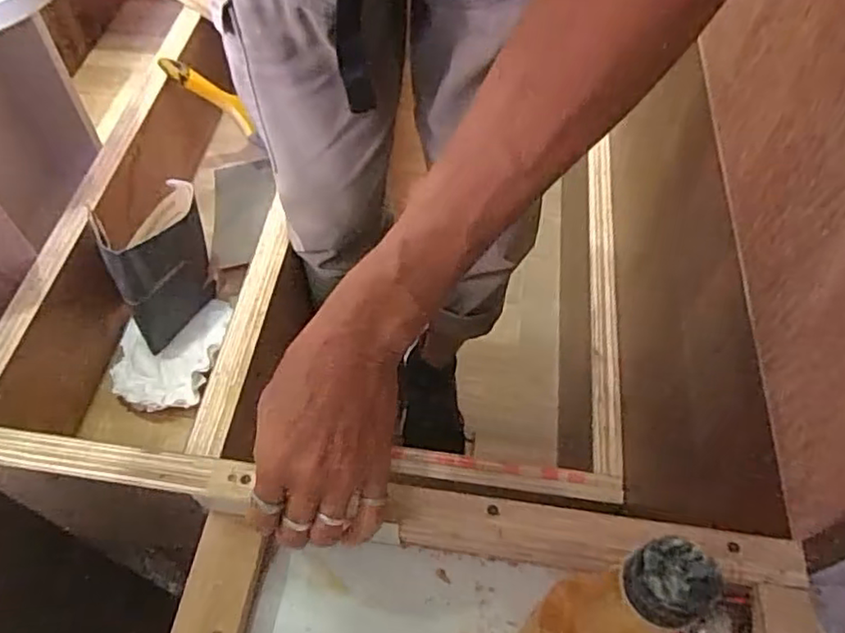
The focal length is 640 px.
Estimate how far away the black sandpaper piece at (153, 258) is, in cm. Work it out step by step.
Endpoints: (98, 218), (150, 351)
Physical size ≈ 17.6 cm
Size in pixels = √((150 - 98)² + (351 - 218)²) = 143 px
Distance = focal length × physical size / size in pixels = 640 × 17.6 / 143 = 78.8 cm
